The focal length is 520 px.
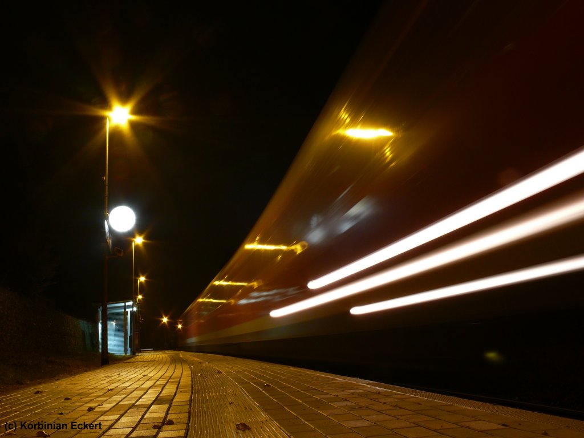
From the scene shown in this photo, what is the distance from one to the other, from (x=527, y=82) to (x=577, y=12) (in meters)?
0.53

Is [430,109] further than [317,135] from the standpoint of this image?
No

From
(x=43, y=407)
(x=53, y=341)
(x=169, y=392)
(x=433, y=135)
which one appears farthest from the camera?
(x=53, y=341)

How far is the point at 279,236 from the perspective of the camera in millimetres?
9625

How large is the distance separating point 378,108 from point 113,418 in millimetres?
3826

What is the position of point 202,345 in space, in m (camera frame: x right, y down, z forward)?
(-5.40, 7.59, 31.03)

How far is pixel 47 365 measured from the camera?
1452cm

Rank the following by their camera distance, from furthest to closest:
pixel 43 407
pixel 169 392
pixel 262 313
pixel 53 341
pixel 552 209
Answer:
pixel 53 341 > pixel 262 313 > pixel 169 392 > pixel 43 407 > pixel 552 209

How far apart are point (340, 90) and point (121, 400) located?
436 cm

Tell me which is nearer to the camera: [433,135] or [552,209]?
[552,209]

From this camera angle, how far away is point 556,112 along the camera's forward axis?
317 centimetres

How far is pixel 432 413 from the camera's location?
411cm

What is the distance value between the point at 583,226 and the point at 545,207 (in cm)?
29

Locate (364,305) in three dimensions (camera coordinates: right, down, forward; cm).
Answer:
(88, 106, 634)

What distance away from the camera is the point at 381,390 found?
220 inches

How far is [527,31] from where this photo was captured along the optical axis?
10.6 ft

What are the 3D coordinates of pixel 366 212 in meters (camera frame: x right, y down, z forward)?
(0.84, -0.07, 5.80)

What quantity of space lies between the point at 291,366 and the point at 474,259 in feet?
24.3

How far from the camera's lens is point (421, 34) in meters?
4.25

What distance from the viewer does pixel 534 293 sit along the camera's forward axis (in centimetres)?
354

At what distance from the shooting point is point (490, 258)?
3.94 metres

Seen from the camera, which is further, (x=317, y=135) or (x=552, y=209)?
(x=317, y=135)

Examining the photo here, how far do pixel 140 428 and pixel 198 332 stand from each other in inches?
1106
